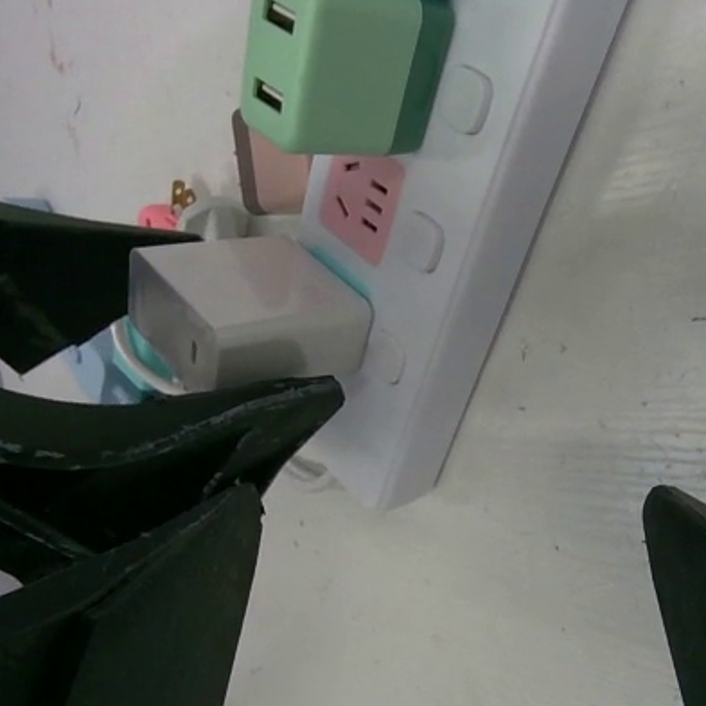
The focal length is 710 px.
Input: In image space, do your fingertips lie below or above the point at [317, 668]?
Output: above
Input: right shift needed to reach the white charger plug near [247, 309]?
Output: no
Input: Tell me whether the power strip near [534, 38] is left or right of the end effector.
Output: right
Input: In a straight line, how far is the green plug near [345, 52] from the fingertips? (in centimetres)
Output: 10.7
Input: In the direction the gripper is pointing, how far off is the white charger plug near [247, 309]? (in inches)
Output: 2.9
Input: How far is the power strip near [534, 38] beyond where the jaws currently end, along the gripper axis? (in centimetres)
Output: 9.5
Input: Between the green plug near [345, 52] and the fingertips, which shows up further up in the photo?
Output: the green plug near [345, 52]
